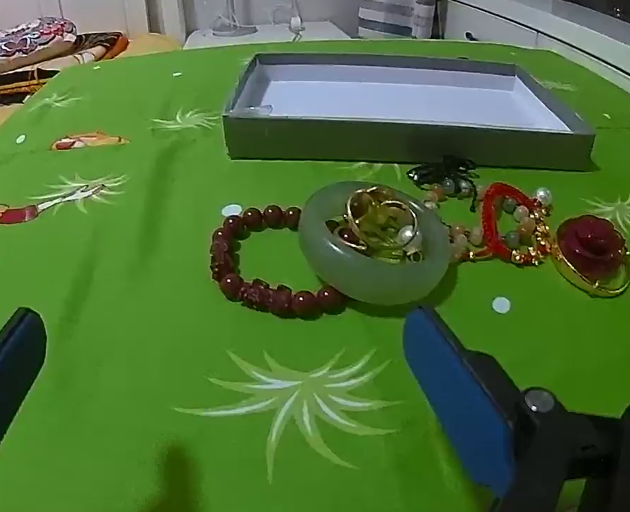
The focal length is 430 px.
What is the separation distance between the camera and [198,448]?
0.482 feet

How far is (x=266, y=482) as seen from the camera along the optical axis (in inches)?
5.47

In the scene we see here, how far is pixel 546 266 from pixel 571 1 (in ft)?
3.93

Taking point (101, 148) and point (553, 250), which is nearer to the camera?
point (553, 250)

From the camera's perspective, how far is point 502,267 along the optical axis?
0.23 meters

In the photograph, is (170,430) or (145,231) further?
(145,231)

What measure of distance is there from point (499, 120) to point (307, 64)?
0.20m

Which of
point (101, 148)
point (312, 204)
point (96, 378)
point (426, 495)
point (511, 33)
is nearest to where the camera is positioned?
point (426, 495)

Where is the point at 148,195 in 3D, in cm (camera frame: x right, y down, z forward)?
(-10.8, -3.8, 26.5)

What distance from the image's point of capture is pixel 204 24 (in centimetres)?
134.1

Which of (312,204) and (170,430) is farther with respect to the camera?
(312,204)

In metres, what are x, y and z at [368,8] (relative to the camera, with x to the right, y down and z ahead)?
(0.192, -0.727, 1.145)

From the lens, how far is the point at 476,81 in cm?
41.7

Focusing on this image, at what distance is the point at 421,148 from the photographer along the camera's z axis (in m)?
0.29

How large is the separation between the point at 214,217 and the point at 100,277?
76 mm

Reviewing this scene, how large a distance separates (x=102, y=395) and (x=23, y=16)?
5.375ft

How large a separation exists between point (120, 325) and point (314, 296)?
0.09 m

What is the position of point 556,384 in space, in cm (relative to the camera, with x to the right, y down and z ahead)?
(11.1, 6.1, 16.8)

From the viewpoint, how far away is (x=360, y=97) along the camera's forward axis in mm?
390

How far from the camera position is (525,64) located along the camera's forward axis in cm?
52.7

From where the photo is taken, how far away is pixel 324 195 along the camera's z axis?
8.60 inches

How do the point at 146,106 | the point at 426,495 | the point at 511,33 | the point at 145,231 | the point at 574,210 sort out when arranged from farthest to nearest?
the point at 511,33 → the point at 146,106 → the point at 574,210 → the point at 145,231 → the point at 426,495

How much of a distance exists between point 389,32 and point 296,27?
0.32m
